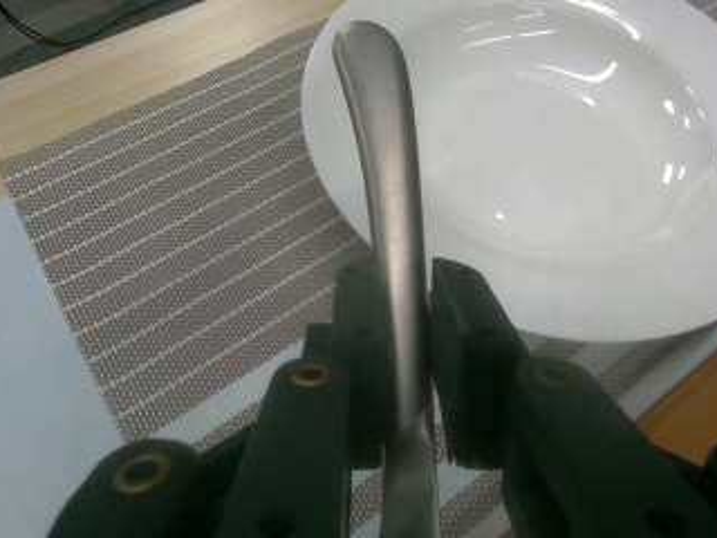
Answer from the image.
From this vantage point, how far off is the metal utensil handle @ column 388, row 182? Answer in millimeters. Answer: approx. 100 mm
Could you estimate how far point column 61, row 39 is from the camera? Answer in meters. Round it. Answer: approx. 1.10 m
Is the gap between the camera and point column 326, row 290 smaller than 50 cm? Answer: yep
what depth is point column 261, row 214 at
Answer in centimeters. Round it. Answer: approx. 22 cm
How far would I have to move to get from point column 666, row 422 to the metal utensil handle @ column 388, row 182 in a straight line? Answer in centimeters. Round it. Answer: approx. 15 cm
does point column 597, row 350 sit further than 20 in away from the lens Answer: nope
